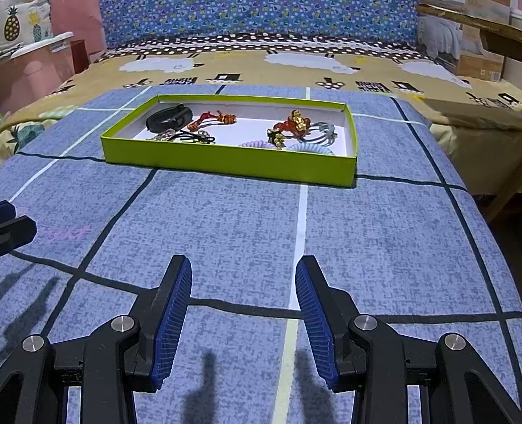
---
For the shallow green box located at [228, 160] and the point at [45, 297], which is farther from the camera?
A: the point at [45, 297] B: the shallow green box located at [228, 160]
B
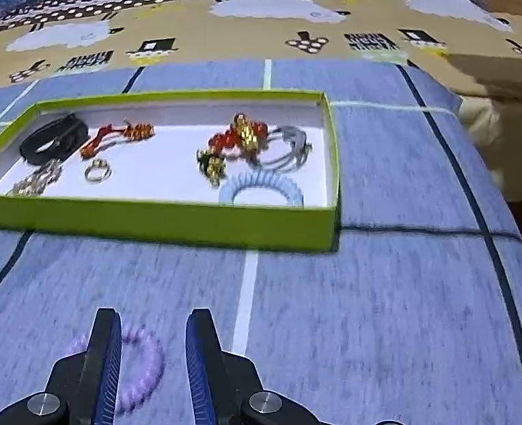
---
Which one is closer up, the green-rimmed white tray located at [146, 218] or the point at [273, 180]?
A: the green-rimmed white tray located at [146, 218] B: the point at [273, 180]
A
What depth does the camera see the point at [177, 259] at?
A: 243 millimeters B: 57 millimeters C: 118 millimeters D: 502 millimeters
A
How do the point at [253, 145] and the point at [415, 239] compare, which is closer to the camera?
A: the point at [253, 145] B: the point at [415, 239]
B
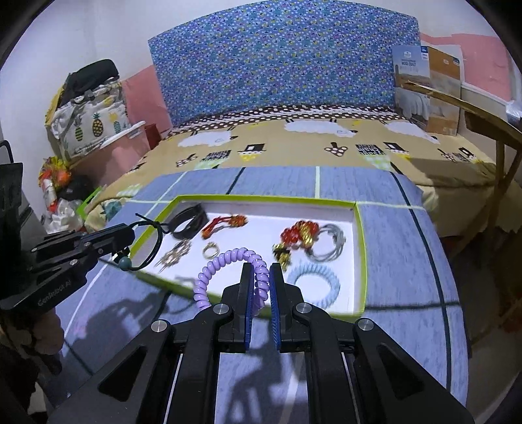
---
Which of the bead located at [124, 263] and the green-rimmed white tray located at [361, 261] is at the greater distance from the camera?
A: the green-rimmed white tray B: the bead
A
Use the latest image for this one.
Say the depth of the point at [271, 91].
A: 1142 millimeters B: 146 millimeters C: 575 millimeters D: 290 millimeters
A
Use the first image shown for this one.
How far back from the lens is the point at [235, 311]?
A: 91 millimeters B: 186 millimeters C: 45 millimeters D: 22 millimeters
B
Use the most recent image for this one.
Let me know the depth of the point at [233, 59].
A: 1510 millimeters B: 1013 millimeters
B
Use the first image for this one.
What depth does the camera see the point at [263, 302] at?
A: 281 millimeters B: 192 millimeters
B
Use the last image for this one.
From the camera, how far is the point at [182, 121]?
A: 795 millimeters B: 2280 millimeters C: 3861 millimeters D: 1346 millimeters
D
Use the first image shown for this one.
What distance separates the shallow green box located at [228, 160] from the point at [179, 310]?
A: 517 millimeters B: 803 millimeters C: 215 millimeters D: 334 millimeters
C
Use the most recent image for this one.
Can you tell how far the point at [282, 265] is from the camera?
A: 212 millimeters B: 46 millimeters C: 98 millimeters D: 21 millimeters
A
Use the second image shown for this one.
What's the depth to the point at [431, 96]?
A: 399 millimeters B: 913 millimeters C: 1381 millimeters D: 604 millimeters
A
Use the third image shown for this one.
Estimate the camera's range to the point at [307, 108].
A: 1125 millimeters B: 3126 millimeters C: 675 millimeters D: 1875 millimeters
A
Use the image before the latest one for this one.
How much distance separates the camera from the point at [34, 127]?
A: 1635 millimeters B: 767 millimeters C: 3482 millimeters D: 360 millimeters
D
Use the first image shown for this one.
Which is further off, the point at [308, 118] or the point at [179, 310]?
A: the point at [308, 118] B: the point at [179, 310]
A
